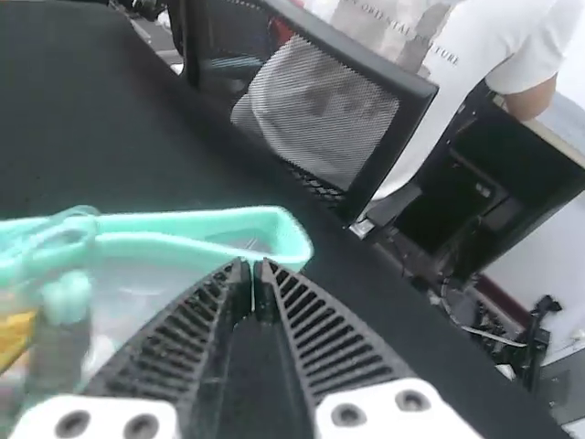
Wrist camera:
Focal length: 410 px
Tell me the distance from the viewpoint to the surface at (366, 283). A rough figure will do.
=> around 47 cm
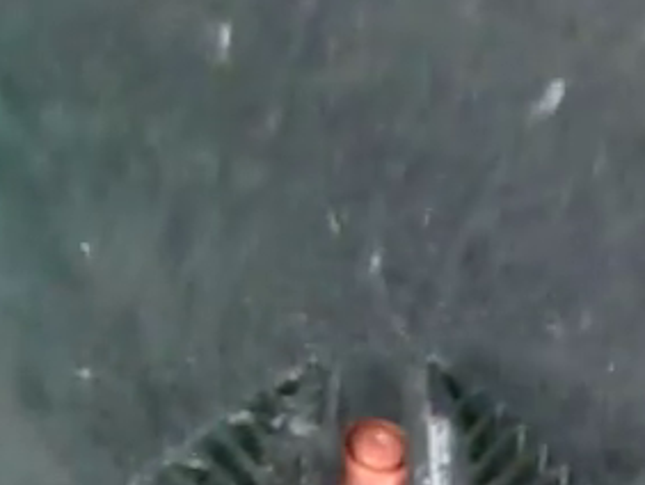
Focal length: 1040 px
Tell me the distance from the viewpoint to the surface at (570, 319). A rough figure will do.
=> around 13 cm
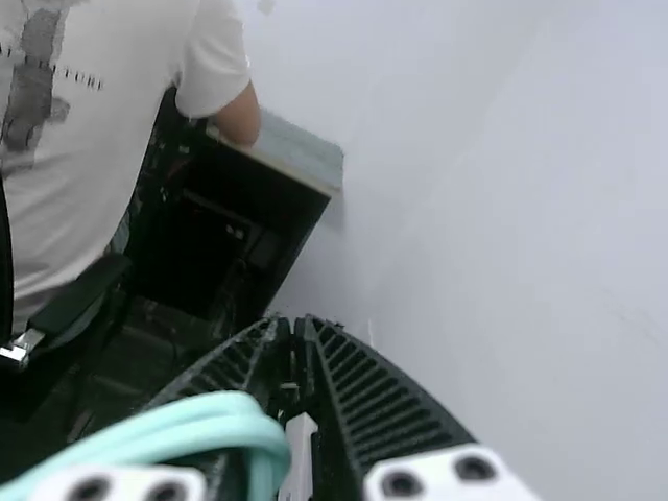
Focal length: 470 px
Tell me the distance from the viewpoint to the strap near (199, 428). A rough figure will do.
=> around 8 cm
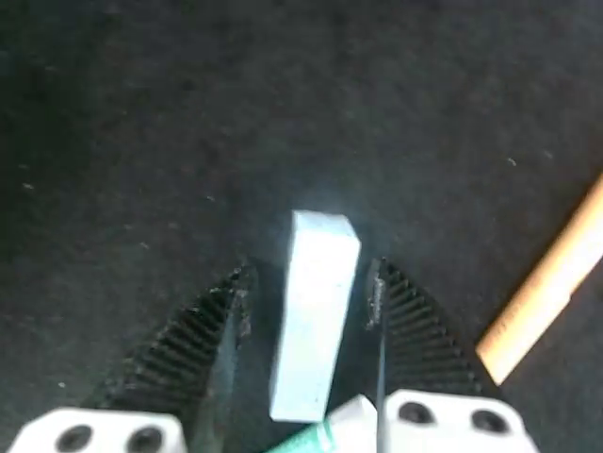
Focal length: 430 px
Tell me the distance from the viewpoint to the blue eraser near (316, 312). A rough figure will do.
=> around 12 cm
